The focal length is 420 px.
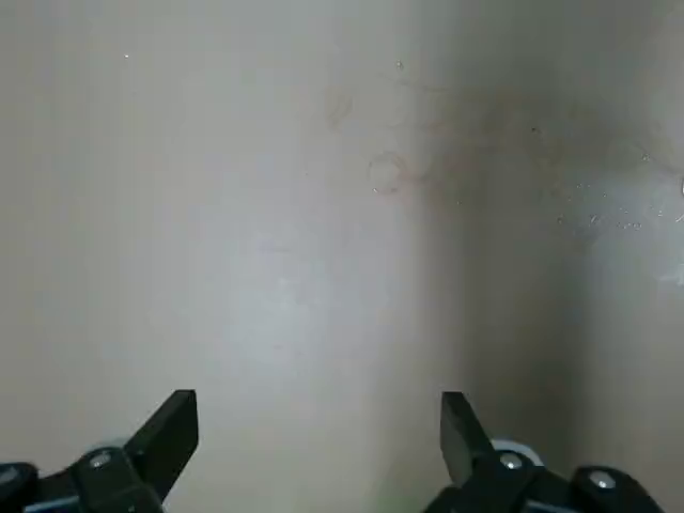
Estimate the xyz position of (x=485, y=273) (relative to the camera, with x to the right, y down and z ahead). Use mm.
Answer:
(198, 15, 577)

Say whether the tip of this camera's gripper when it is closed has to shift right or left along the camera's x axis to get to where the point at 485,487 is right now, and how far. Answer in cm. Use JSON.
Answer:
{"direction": "right", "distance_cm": 3.8}

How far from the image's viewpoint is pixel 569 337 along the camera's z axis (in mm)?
587

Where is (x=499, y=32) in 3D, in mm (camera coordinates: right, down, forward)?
(199, -294, 525)

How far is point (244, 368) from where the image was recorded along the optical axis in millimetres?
620

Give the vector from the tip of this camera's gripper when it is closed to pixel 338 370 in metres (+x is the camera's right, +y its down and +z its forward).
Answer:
(0.000, 0.109, 0.457)

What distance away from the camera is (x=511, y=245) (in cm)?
56.9

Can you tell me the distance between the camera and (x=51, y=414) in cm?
65.0

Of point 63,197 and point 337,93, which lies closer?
point 337,93

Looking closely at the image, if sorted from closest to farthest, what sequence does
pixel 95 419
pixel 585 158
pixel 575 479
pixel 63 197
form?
pixel 575 479, pixel 585 158, pixel 63 197, pixel 95 419

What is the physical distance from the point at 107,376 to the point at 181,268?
21.4cm

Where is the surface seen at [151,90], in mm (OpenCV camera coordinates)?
(-261, -234, 558)

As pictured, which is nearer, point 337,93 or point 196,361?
point 337,93

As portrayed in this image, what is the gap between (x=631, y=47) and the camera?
1.704ft

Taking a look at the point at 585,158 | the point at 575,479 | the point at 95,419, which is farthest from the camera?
the point at 95,419

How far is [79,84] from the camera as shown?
561 mm

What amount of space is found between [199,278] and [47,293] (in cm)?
23.6

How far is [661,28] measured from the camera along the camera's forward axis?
0.514 metres

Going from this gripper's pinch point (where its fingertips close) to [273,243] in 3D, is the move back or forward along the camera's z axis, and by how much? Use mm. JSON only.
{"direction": "forward", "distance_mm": 430}

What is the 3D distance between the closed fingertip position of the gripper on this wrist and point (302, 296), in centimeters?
44.4

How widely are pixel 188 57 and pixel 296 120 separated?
0.545 feet

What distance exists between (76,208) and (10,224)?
0.346 ft

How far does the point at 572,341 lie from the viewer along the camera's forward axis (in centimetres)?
58.8

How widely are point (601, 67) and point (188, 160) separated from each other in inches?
21.91

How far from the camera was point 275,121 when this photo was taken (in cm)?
55.8

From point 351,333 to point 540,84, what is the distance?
419 millimetres
